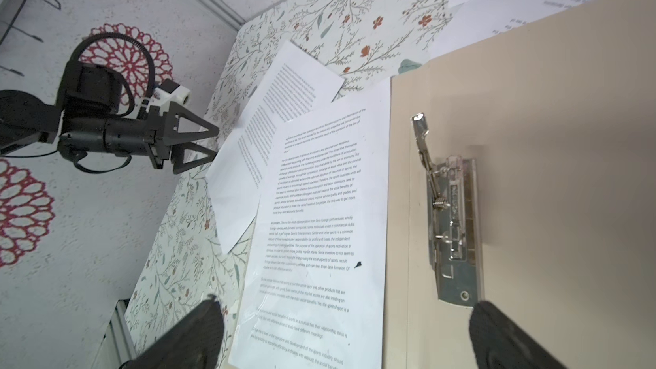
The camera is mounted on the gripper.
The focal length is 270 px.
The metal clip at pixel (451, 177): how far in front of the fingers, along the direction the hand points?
about 11.7 cm

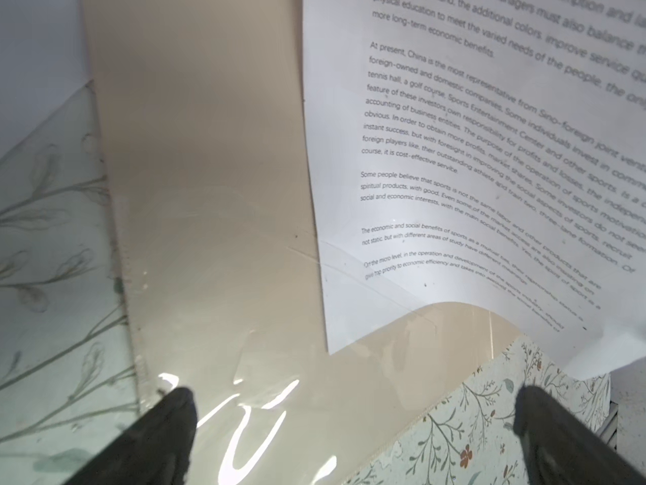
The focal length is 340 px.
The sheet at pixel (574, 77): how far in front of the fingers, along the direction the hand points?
about 6.6 cm

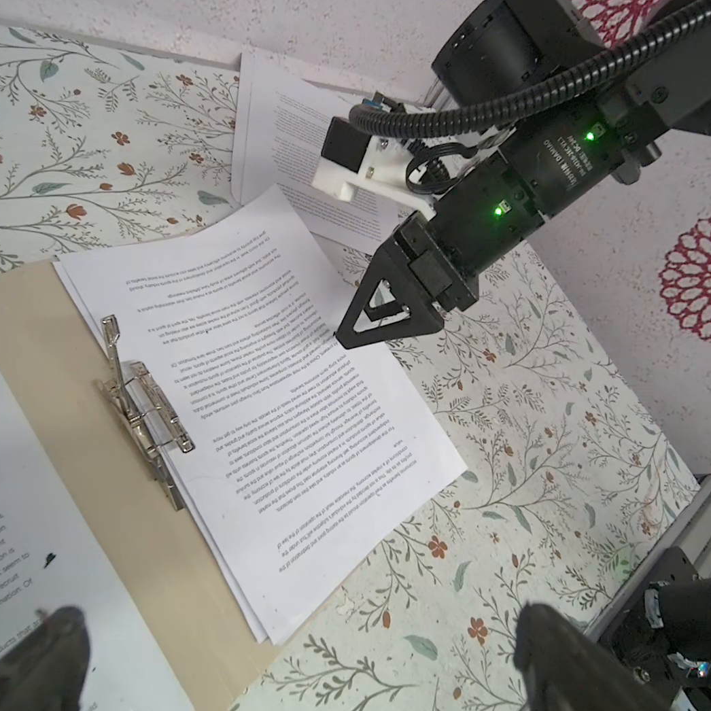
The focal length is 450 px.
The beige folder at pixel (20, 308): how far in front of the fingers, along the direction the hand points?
about 24.4 cm

